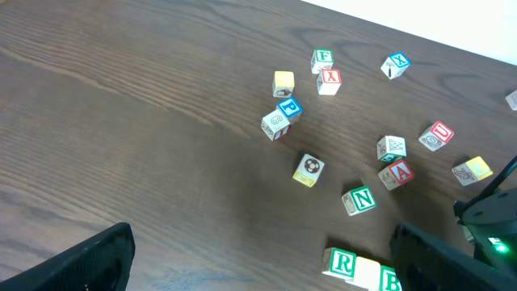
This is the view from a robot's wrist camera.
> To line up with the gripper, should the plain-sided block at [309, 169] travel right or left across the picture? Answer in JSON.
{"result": "left"}
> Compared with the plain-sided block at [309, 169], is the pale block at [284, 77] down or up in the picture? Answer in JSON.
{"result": "up"}
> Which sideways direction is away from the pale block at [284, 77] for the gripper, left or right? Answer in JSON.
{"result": "left"}
